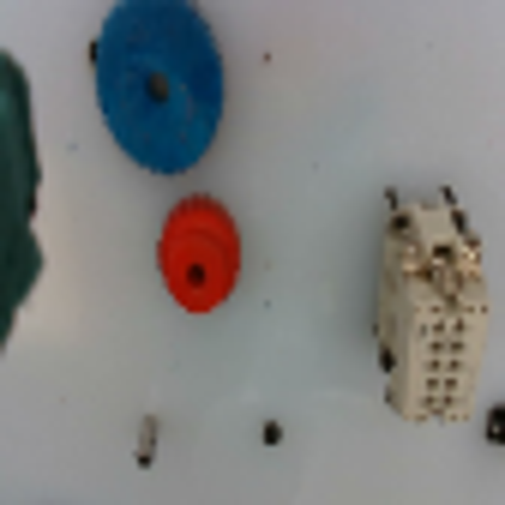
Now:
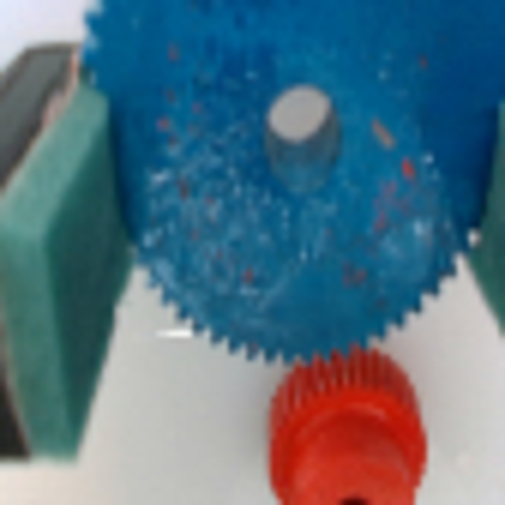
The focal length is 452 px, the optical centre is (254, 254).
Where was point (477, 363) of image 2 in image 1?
out of view
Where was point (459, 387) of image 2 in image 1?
out of view
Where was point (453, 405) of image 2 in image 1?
out of view
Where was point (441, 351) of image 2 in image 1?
out of view
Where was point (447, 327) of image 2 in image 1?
out of view
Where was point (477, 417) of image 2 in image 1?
out of view
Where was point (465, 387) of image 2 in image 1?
out of view
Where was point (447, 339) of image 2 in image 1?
out of view
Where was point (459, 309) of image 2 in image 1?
out of view
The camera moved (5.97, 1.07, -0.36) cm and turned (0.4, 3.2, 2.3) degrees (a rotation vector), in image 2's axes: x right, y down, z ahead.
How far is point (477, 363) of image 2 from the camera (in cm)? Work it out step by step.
Match in image 1: out of view, so can't triangulate
Estimated depth ≈ 32.8 cm
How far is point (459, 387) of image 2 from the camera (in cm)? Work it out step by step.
Match in image 1: out of view, so can't triangulate
Estimated depth ≈ 33.4 cm
